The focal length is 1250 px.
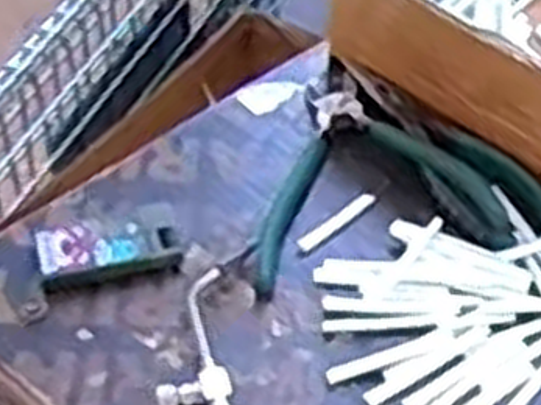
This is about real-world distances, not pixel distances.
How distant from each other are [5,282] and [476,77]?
25.6 centimetres

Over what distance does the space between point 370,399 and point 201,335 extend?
0.083 meters

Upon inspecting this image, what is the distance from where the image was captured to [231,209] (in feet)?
2.125

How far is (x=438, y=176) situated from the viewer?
64.1 cm

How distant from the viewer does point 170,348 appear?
1.947ft

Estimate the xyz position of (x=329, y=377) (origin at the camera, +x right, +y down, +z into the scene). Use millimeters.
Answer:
(28, 80, 582)

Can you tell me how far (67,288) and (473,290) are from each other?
19.3 cm

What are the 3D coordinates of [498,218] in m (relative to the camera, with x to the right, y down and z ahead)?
(0.113, 0.008, 0.616)

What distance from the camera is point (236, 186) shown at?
0.660 m

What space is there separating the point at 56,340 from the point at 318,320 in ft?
0.395

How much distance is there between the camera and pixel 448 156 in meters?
0.647

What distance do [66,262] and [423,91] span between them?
0.682ft

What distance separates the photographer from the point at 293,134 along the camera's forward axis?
68.3cm

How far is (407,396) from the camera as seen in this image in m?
0.574

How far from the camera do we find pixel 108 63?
1133 mm

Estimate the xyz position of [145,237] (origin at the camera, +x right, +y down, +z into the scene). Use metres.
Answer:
(-0.060, 0.017, 0.627)

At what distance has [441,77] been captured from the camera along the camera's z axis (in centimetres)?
66.7
